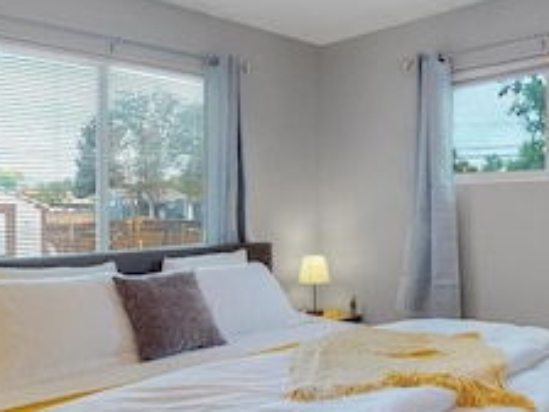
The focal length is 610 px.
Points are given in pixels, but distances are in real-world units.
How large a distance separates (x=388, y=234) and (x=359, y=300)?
0.55m

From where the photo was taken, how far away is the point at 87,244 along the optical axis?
3416 mm

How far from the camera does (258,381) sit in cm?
200

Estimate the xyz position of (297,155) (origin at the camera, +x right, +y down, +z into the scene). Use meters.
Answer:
(0.20, -0.36, 4.36)

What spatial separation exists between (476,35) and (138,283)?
237cm

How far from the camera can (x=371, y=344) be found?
2368 millimetres

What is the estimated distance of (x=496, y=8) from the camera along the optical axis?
340cm

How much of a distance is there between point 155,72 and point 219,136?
20.9 inches

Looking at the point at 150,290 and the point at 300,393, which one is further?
the point at 150,290

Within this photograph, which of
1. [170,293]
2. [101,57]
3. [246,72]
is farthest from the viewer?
[246,72]

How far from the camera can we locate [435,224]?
356 centimetres

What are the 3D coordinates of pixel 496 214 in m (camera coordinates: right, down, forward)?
(1.31, 0.05, 3.41)

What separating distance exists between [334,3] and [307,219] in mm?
1541

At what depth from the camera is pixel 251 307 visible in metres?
3.16

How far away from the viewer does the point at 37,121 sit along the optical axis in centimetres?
326

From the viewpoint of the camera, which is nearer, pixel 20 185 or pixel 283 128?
pixel 20 185

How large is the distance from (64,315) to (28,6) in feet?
5.30

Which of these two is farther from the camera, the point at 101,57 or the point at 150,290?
the point at 101,57

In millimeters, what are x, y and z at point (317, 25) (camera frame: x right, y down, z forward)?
(315, -1220, 4078)

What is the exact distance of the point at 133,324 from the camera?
2657 millimetres

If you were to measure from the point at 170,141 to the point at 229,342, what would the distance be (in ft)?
4.68

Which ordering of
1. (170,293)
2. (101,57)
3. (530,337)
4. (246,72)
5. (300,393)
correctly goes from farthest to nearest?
(246,72)
(101,57)
(170,293)
(530,337)
(300,393)

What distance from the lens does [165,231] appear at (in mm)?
3735
